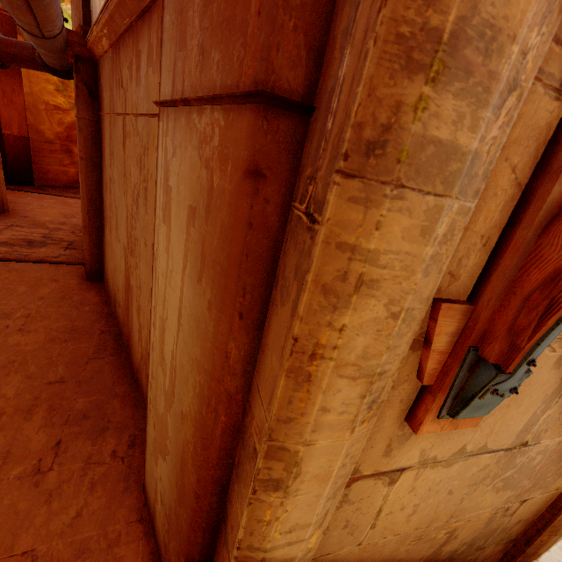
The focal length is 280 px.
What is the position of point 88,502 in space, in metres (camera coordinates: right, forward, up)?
(-1.67, 2.44, -1.92)

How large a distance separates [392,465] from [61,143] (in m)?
16.6

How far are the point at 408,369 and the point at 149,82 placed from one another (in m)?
2.78

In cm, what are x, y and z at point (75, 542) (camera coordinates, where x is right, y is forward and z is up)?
(-160, 219, -204)

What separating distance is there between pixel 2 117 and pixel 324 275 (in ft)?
51.1

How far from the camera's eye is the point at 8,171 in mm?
11117

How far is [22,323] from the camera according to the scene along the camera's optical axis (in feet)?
14.0

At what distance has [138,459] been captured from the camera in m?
2.84

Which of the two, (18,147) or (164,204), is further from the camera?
(18,147)

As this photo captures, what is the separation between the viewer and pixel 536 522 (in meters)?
2.18

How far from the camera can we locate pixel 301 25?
27.0 inches

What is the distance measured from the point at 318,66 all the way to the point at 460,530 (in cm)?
263

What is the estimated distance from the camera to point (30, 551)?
6.87 feet

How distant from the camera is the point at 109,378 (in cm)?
368

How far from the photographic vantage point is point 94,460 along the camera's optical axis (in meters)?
2.75

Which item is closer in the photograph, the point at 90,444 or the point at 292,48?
the point at 292,48

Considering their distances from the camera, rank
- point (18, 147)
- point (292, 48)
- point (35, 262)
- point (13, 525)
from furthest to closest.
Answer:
1. point (18, 147)
2. point (35, 262)
3. point (13, 525)
4. point (292, 48)

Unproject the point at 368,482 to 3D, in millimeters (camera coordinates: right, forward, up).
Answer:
(372, 1197, -859)

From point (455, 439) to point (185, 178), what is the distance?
1.64 meters

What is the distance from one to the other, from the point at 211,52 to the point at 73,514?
11.2ft

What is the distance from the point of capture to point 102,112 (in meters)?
4.27

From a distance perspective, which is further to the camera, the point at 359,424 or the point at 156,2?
the point at 156,2

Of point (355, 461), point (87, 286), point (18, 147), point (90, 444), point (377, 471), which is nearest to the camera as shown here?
point (355, 461)
